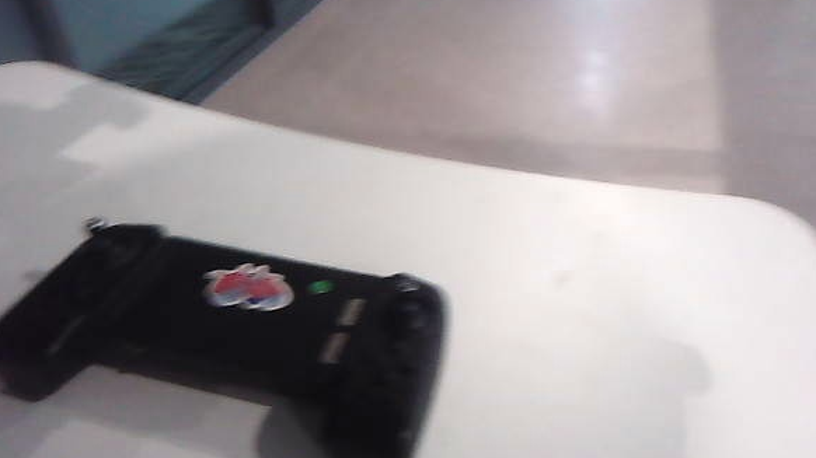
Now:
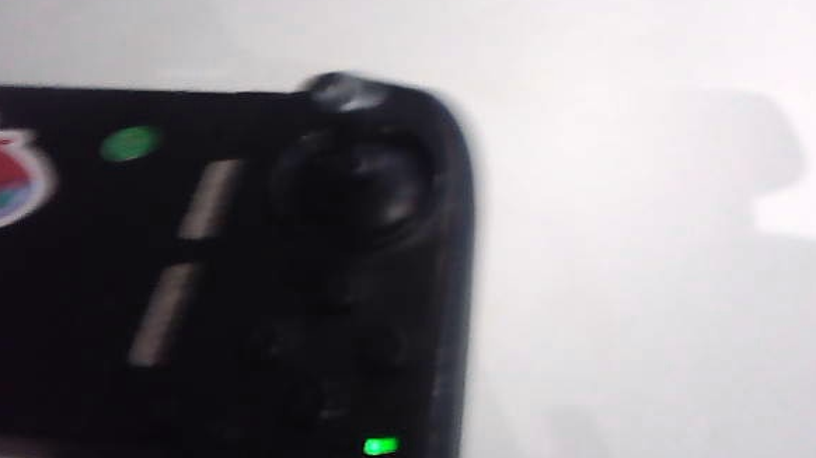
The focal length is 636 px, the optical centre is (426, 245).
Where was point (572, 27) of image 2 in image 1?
[434, 247]
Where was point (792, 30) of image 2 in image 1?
[521, 255]
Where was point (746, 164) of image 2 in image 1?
[491, 303]
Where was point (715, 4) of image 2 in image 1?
[493, 243]
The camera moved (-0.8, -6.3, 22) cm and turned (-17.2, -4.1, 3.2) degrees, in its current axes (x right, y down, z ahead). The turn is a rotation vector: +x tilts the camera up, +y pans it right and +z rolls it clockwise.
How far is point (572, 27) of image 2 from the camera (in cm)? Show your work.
Same point in image 1: (434, 247)
Lens distortion: small
Without the rotation = (434, 247) rotated by (17.2, 4.1, -3.2) degrees = (476, 48)
Parallax in x = 476 - 572 = -96 px
Pixels from centre = 476 - 426 = 50 px
Depth = (focal length × move right - pixels from centre × move ahead) / parallax = (636 × (-0.8) - 50 × 22) / (-96) = (-508.8 - 1100) / (-96) = -1608.8 / (-96) = 16.8 cm
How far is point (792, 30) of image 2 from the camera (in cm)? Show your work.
Same point in image 1: (521, 255)
Lens distortion: small
Without the rotation = (521, 255) rotated by (17.2, 4.1, -3.2) degrees = (568, 51)
Parallax in x = 568 - 792 = -224 px
Pixels from centre = 568 - 426 = 142 px
Depth = (focal length × move right - pixels from centre × move ahead) / parallax = (636 × (-0.8) - 142 × 22) / (-224) = (-508.8 - 3124) / (-224) = -3632.8 / (-224) = 16.2 cm
